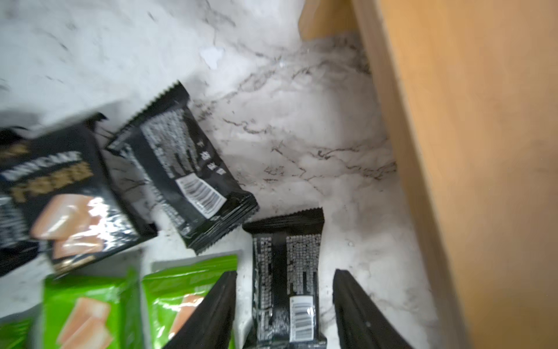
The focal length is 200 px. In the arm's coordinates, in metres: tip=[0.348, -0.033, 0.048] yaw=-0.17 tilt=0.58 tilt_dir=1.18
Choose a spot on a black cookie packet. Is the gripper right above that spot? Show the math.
Black cookie packet: pixel (64, 212)
Spot straight below the gripper: (275, 265)
Gap right in the picture ≈ -0.109 m
Gap up in the picture ≈ 0.032 m
Picture right, in the arm's axes = (cos(yaw), sin(yaw)) = (cos(-0.17), sin(-0.17)) = (0.986, -0.169)
Picture up, in the arm's axes = (-sin(yaw), cos(yaw)) = (0.169, 0.986)
Move = gap right × picture right + gap up × picture up = -0.109 × (0.986, -0.169) + 0.032 × (0.169, 0.986) = (-0.102, 0.050) m
Goal = tip + move = (0.348, -0.033) + (-0.102, 0.050) = (0.246, 0.017) m
Distance to move = √((-0.102)² + 0.050²) = 0.114 m
Lined up (within 0.02 m)? 0.114 ≥ 0.02, so no
